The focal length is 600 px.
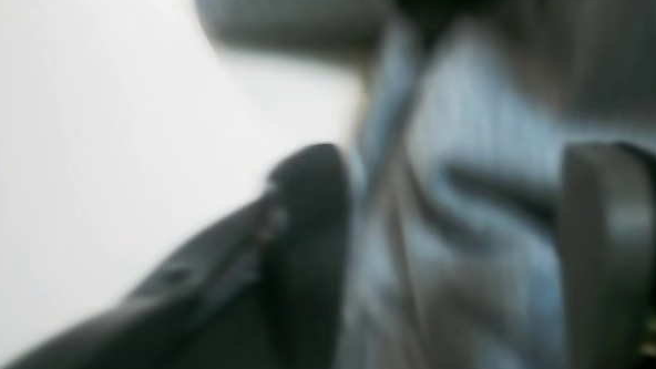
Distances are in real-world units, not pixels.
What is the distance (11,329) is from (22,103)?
0.215 feet

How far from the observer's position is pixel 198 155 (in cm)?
18.0

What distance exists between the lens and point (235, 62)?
192mm

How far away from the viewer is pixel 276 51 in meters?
0.192

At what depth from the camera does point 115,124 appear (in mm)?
188

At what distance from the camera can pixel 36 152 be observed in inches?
7.38

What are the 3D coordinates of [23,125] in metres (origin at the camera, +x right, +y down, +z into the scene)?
(-0.082, -0.016, 0.192)

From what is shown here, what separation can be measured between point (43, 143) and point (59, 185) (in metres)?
0.014

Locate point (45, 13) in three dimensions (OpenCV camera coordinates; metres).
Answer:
(-0.082, -0.051, 0.209)

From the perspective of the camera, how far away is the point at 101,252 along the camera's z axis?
0.172 meters

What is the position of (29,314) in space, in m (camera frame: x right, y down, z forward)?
(-0.071, 0.033, 0.167)

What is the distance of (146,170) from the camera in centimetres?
18.0

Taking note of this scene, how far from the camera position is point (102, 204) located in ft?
0.583

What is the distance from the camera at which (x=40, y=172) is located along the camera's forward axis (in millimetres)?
185
